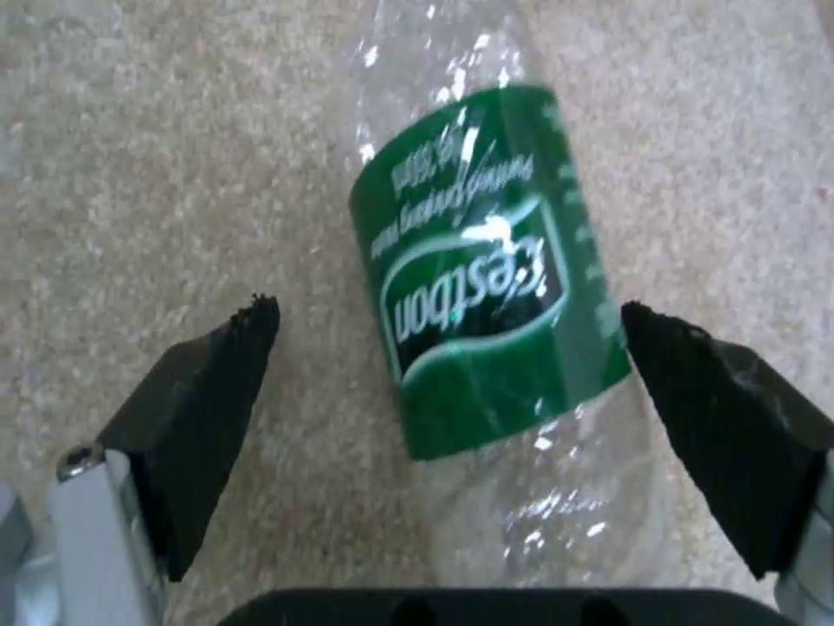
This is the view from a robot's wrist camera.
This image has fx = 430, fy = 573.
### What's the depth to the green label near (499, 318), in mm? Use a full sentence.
Measured from the camera, the green label near (499, 318) is 86 millimeters away.

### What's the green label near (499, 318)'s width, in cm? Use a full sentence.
The green label near (499, 318) is roughly 5.2 centimeters across.

